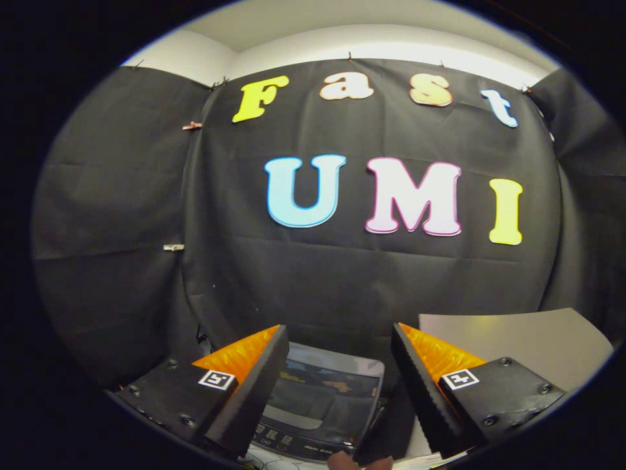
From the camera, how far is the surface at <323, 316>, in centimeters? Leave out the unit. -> 73.1
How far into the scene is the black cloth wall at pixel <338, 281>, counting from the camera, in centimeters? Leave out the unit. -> 72.0
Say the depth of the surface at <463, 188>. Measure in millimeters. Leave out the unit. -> 597
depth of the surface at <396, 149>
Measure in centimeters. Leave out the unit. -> 67.2
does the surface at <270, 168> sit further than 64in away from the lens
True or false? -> False.
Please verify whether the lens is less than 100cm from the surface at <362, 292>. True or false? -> True.
